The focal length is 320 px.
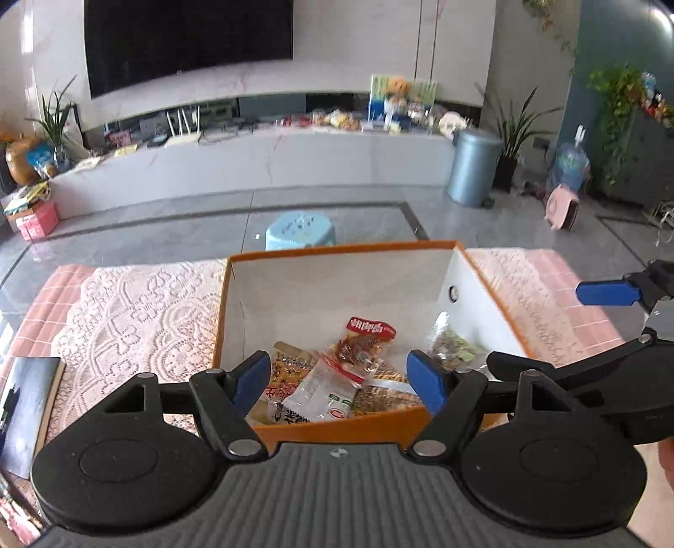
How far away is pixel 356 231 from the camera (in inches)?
53.04

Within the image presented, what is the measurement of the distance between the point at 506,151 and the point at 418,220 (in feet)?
3.008

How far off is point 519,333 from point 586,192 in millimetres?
2723

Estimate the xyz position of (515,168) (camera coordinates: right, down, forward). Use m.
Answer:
(1.149, -0.731, 1.714)

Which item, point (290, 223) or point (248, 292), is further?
point (290, 223)

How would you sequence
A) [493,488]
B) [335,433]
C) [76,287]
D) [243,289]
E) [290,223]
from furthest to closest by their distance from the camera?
[290,223], [76,287], [243,289], [335,433], [493,488]

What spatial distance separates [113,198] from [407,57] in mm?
1851

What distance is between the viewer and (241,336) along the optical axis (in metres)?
0.379

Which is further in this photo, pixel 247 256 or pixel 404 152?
pixel 404 152

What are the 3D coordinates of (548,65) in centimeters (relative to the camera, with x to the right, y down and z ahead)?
(142.9, -147.0, 139.4)

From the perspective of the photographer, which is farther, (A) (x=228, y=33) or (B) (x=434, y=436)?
(A) (x=228, y=33)

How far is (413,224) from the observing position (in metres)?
1.405

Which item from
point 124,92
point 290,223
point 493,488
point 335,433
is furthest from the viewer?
point 124,92

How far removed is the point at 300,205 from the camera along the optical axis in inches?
58.64

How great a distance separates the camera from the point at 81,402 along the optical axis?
292mm

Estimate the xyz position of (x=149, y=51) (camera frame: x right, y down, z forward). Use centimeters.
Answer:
(-97.3, -118.0, 106.0)

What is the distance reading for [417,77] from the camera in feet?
4.890

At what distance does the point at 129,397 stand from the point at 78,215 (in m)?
2.107

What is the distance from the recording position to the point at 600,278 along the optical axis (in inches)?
46.79

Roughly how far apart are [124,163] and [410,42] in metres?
1.693

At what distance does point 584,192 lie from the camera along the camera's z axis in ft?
6.559

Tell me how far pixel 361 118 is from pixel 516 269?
142.8 cm

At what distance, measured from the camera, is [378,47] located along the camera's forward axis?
134.7 cm
